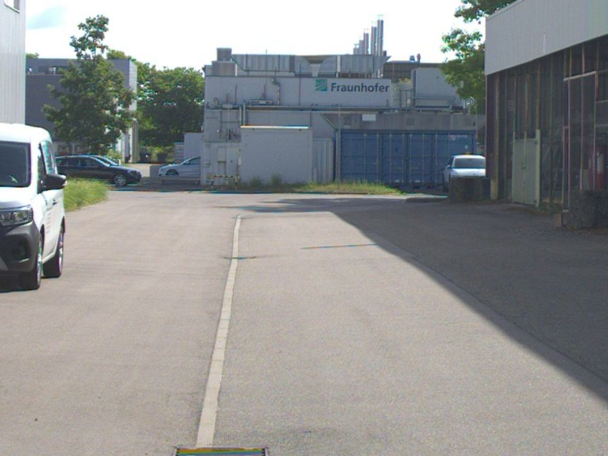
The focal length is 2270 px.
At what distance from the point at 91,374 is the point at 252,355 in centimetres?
214

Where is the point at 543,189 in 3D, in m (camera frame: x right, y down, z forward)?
(6.64, -1.07, 63.06)

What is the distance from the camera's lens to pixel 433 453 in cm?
1185

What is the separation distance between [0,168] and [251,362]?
31.1ft

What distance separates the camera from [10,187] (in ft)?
79.6

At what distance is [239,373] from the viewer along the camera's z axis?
16487 mm

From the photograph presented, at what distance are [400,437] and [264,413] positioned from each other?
5.37 ft

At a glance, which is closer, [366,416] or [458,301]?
[366,416]

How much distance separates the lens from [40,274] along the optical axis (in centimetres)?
2426

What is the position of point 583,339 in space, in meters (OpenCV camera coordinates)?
(2.27, 0.90, 18.54)

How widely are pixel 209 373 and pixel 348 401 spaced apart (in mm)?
2240

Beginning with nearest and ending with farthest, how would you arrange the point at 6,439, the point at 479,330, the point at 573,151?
the point at 6,439
the point at 479,330
the point at 573,151

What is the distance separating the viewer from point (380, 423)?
522 inches

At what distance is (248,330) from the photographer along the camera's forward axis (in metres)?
20.1

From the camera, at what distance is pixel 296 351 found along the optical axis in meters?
18.0

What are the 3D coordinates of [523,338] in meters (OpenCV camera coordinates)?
(1.79, 0.89, 18.63)

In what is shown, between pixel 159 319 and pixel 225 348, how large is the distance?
2628 mm

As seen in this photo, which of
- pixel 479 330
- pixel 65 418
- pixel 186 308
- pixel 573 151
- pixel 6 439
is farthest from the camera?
pixel 573 151

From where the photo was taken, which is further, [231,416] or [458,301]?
[458,301]

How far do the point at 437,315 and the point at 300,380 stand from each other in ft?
17.9

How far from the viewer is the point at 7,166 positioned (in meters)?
26.0

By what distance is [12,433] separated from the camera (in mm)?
12656

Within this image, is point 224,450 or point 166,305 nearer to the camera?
point 224,450
